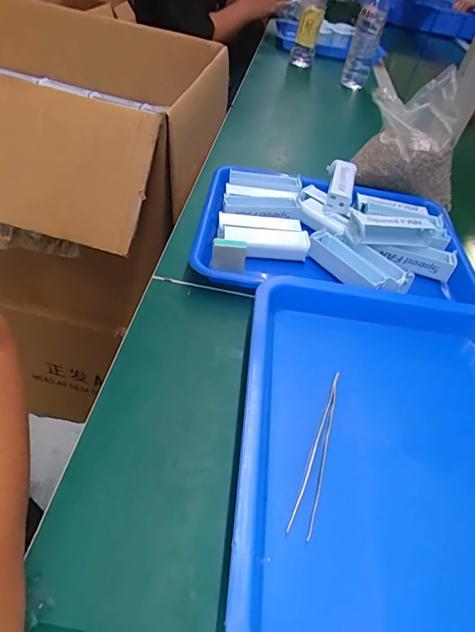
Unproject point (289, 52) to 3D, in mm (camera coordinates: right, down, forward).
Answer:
(156, -786, 1206)

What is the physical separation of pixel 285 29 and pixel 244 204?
1160 millimetres

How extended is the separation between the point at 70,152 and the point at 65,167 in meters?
0.020

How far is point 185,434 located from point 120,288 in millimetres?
416

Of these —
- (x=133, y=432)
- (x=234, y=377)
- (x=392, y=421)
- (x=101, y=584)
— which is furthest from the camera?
(x=392, y=421)

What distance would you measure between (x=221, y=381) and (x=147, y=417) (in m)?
0.071

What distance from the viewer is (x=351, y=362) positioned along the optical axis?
1.438ft

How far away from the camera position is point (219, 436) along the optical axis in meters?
0.324

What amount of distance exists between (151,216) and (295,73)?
0.853 m

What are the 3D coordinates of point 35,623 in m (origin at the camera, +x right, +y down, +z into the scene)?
(-0.115, 0.175, 0.230)

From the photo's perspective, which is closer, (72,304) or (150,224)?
(150,224)

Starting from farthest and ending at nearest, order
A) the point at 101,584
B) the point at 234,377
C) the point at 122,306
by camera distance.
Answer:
the point at 122,306
the point at 234,377
the point at 101,584

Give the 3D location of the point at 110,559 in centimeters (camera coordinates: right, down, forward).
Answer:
(-8.1, 15.6, 25.8)

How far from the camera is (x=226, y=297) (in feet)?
1.447

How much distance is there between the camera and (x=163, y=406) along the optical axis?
337mm

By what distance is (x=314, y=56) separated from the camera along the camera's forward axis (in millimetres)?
1202

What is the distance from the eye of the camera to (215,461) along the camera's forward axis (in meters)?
0.310

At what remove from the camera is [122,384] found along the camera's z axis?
34.6 cm

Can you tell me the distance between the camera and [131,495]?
28.6 cm

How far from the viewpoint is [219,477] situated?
11.88 inches

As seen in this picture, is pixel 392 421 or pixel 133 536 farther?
pixel 392 421

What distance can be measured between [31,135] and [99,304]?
0.294 meters

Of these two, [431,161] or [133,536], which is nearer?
[133,536]
